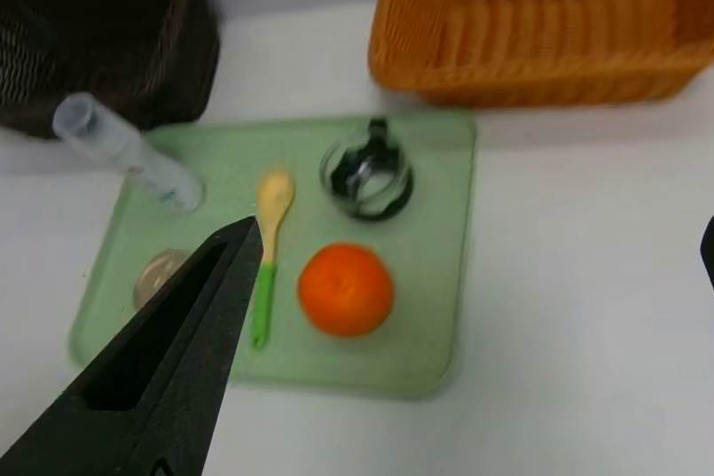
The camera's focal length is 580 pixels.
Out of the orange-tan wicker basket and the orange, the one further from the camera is the orange-tan wicker basket.
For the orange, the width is 2.8 in.
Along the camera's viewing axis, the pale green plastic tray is 18.1 in out.
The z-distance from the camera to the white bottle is 17.9 in.
